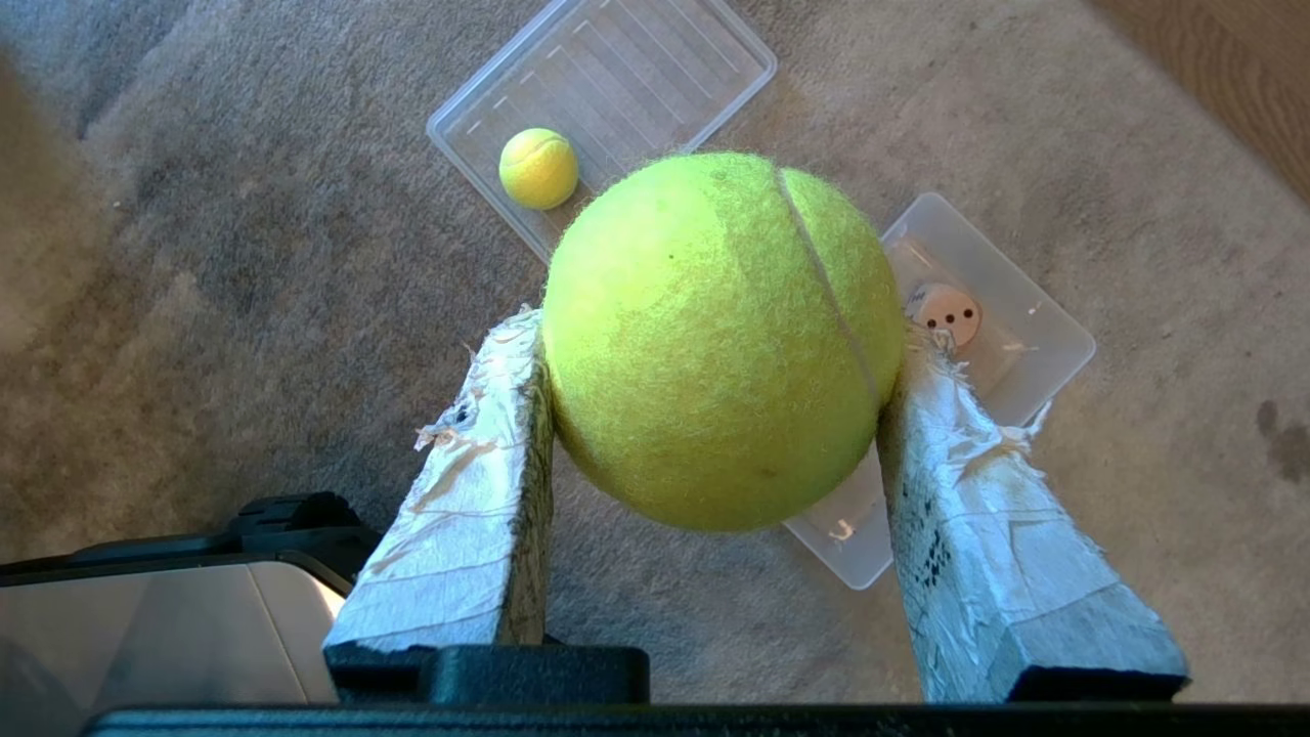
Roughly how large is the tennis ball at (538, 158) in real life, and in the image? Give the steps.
Physical size ~ 6.5 cm
Endpoints: (538, 128), (538, 209)
Size in pixels = 209 - 128 = 81 px
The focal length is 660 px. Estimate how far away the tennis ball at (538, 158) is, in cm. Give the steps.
Depth = focal length * physical size / size in pixels = 660 * 6.5 / 81 = 53.0 cm
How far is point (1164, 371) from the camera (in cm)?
55.8
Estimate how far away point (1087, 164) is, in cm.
56.2
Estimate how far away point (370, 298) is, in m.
0.599
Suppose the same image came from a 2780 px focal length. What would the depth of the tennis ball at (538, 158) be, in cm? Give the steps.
Depth = focal length * physical size / size in pixels = 2780 * 6.5 / 81 = 223.1 cm
